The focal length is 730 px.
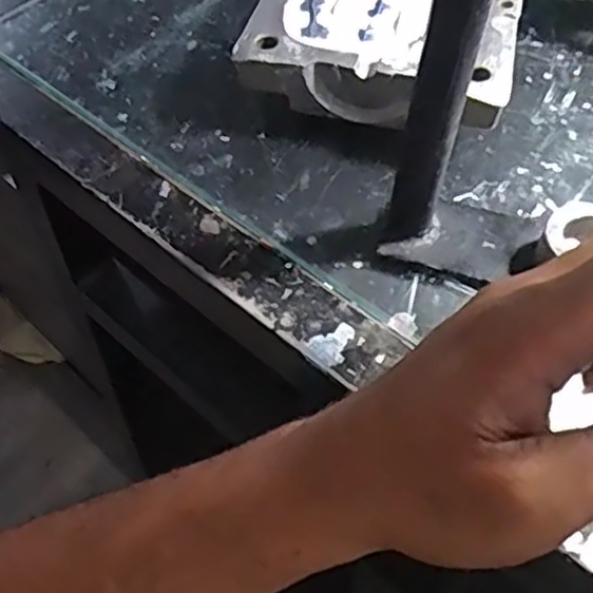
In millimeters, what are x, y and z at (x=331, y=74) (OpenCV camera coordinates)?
(16, -105, 339)

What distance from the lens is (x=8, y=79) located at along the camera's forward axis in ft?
1.275

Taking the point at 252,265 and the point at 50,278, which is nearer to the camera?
the point at 252,265

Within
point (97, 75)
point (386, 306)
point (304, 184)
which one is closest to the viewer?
point (386, 306)

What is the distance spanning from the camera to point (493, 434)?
20.0 cm

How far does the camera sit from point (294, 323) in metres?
0.302

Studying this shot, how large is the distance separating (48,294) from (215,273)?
0.684m

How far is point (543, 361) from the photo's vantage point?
0.196 meters

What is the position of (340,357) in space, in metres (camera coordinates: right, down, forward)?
(0.017, 0.024, 0.294)

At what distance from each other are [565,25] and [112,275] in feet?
1.021

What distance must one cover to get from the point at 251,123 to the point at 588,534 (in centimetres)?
23.2

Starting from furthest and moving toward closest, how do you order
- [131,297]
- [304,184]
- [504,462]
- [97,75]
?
[131,297], [97,75], [304,184], [504,462]

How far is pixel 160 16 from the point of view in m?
0.421

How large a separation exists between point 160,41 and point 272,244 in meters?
0.160

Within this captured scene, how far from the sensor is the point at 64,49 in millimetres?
400

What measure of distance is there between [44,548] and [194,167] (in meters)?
0.182

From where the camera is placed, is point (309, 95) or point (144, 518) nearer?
point (144, 518)

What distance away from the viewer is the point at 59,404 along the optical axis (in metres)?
1.089

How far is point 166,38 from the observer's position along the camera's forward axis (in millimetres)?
408

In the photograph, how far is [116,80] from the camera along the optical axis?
384 millimetres

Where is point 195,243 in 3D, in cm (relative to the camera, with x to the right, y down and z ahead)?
(-4.6, -2.4, 32.3)

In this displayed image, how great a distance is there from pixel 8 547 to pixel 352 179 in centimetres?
21.8
